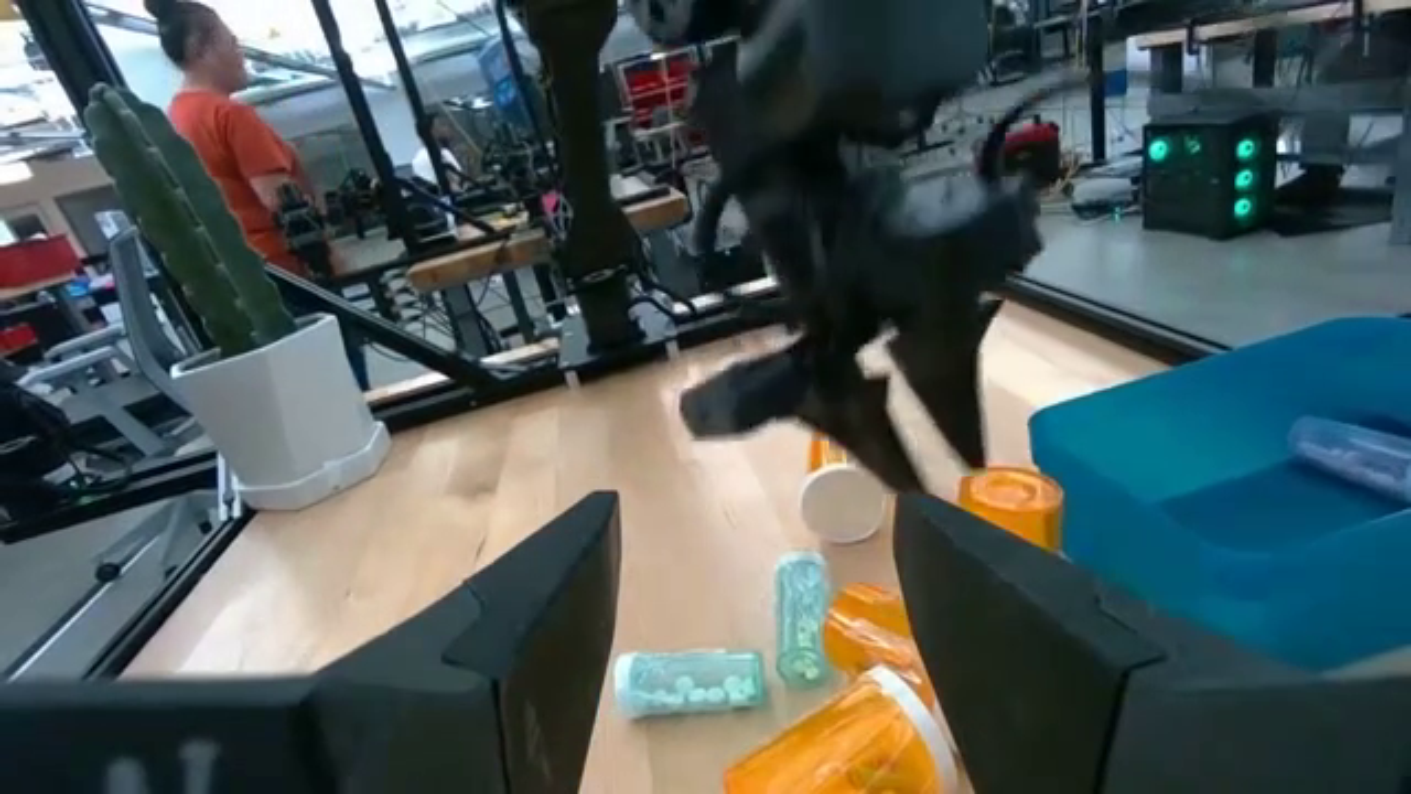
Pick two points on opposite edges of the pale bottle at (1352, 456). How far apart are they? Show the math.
Actual size ≈ 2.6 cm
Edges: (1345, 478), (1363, 426)
Size in the image = √((1363 − 1345)² + (478 − 426)²) = 55 px
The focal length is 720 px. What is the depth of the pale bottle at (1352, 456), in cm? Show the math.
Distance from the camera = focal length × actual size ÷ size in the image = 720 × 2.6 ÷ 55 = 34.0 cm
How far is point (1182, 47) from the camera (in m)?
3.46
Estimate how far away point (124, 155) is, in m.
0.56
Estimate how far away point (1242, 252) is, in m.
2.96
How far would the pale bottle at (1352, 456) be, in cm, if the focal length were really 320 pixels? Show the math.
Distance from the camera = focal length × actual size ÷ size in the image = 320 × 2.6 ÷ 55 = 15.1 cm
